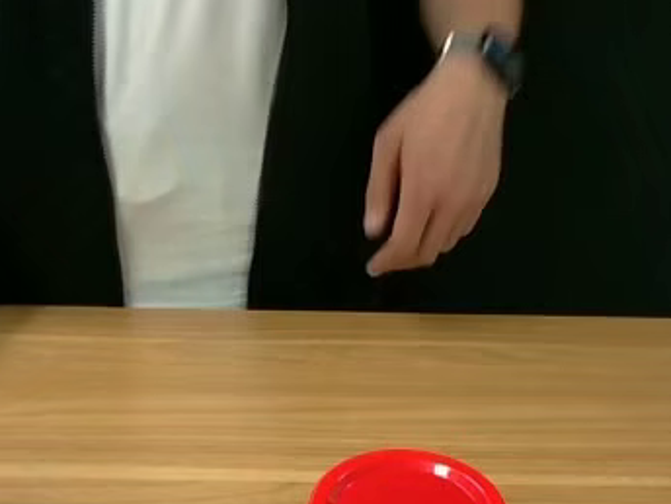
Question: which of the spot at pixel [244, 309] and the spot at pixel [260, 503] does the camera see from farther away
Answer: I think the spot at pixel [244, 309].

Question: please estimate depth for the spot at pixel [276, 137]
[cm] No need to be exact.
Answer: It's roughly 64 cm from the lens.

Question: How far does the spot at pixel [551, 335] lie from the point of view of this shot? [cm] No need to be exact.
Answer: Somewhere near 61 cm.

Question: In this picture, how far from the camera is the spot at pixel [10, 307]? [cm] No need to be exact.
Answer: It's roughly 66 cm from the lens.

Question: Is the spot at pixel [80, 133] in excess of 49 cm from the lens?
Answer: yep

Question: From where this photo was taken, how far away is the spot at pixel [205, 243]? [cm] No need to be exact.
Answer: Roughly 68 cm.

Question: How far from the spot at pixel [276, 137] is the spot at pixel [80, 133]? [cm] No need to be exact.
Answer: The distance is about 16 cm.

